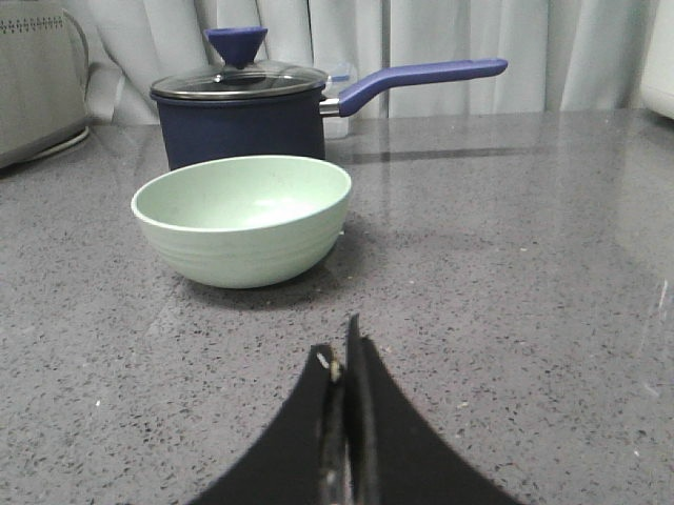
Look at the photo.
**Question:** Tell me the distance from the viewpoint to pixel [56, 129].
**Answer:** 625 mm

**Question:** Who's farther from the camera here, pixel [114, 46] or pixel [653, 396]?
**Answer:** pixel [114, 46]

**Question:** Which is more close to camera, pixel [28, 387] or pixel [665, 453]?
**Answer:** pixel [665, 453]

**Question:** Would pixel [441, 317] be farther from the viewpoint than pixel [53, 416]? Yes or no?
**Answer:** yes

**Question:** Distance between pixel [665, 453] and pixel [28, 387] please
**Answer:** 274 mm

**Question:** Tell me the distance between pixel [56, 129] and pixel [53, 416].
**Answer:** 493 mm

